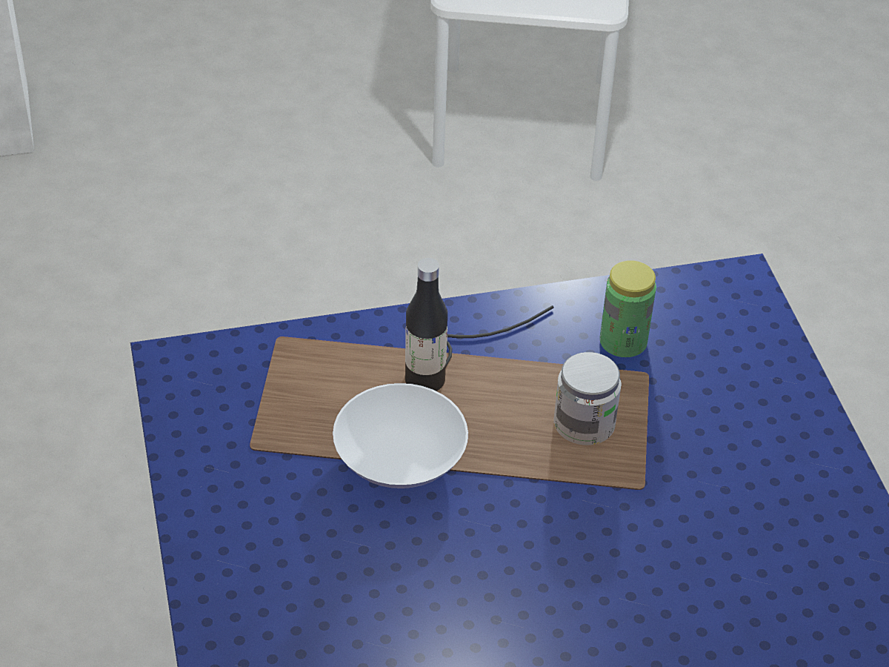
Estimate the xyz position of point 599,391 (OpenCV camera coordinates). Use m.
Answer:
(0.216, 0.081, 2.439)

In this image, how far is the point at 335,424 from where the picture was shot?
2.46 m

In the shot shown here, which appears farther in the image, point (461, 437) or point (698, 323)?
point (698, 323)

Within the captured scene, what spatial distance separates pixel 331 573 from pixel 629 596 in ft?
1.31

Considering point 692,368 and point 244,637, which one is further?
point 692,368

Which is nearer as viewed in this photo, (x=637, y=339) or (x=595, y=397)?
(x=595, y=397)

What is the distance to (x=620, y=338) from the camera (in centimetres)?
261.0

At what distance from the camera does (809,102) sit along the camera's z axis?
4416mm

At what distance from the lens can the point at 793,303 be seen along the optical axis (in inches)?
153.55

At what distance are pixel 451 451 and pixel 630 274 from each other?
0.38 metres

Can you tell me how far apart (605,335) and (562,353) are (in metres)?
0.07

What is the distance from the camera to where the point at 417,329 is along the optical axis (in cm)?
248.6

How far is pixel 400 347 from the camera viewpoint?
2.65 metres

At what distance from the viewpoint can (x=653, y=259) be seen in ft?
13.09

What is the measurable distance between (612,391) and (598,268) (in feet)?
5.03

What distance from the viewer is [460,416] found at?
8.134 feet

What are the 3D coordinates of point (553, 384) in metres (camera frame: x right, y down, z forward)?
(0.162, 0.075, 2.598)
